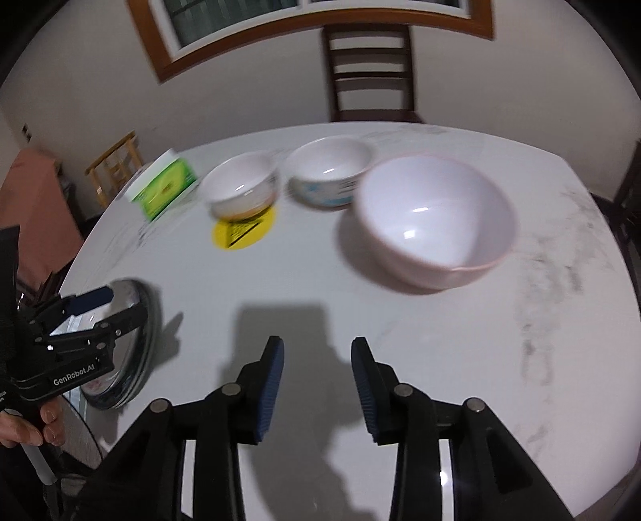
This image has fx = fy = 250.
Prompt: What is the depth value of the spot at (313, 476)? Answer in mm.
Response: about 155mm

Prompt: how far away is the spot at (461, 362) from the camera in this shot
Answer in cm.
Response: about 18.6cm

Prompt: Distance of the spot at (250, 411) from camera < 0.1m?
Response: yes

